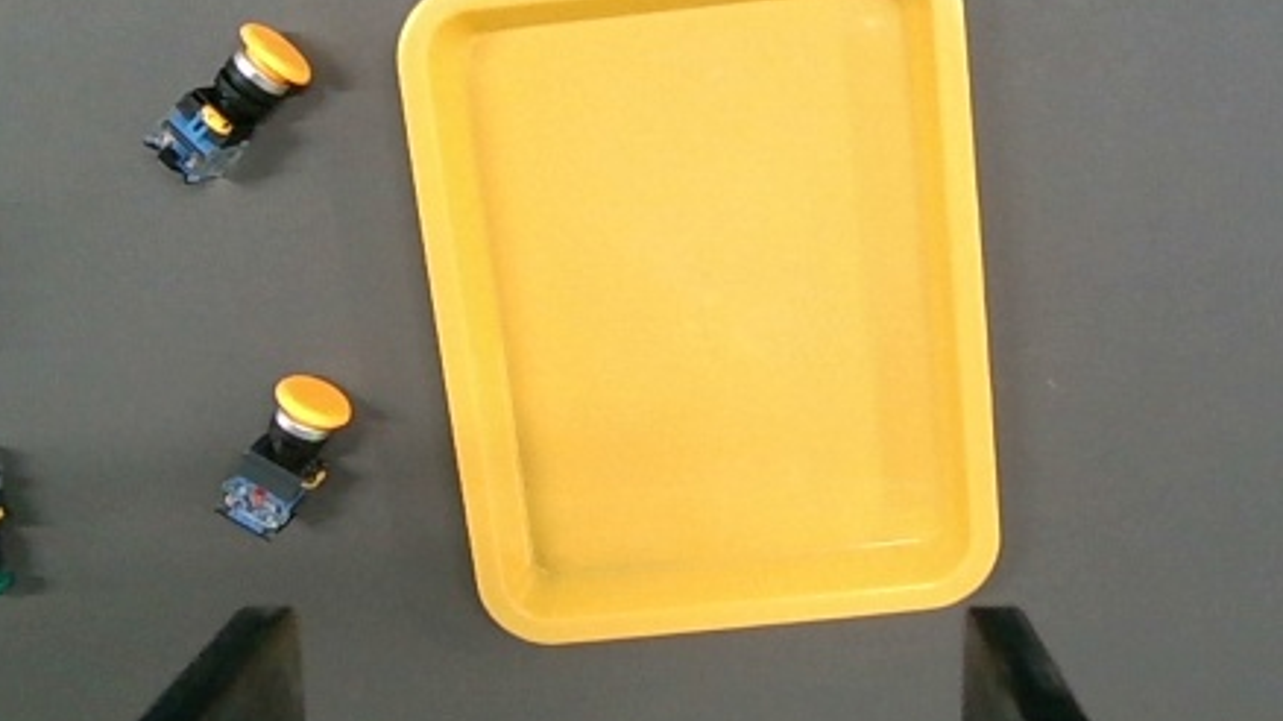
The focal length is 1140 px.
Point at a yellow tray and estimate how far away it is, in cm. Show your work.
Position in the image: (692, 162)
Edges: (439, 321), (980, 262)
Size in pixels = √((980 - 439)² + (321 - 262)²) = 544 px
Physical size ≈ 26.2 cm
Distance from the camera = focal length · physical size / size in pixels = 1140 · 26.2 / 544 = 54.9 cm
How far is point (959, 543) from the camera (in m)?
0.573
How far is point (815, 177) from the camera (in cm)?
56.2
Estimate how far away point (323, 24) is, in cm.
56.0
